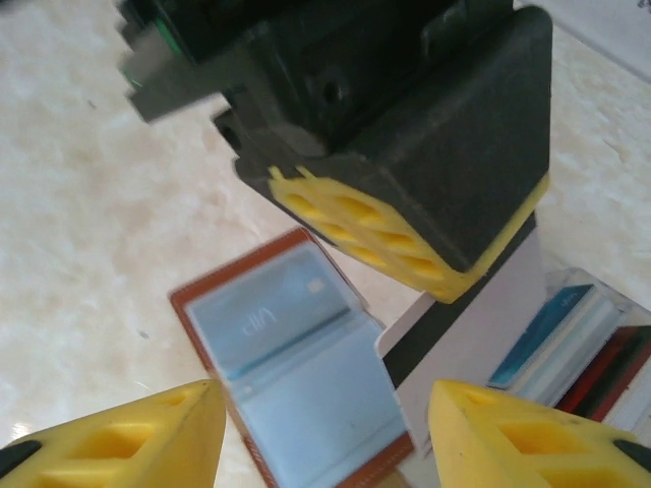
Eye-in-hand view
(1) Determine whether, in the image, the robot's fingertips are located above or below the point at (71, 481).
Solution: above
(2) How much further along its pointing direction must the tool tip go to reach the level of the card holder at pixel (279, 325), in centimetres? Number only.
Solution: 13.4
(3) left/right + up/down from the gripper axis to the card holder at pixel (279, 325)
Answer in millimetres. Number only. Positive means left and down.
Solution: [29, 78]
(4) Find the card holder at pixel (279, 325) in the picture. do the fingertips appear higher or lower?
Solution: lower
